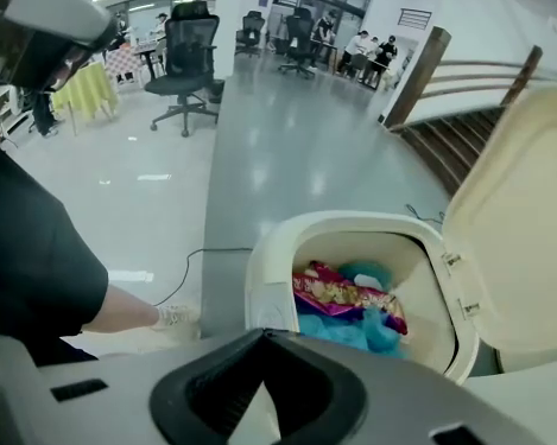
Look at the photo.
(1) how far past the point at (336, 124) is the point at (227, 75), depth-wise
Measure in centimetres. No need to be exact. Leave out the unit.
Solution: 37
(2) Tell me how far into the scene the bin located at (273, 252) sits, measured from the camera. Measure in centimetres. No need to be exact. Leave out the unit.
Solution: 15
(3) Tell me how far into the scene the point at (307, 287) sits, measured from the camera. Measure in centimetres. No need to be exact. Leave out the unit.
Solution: 24
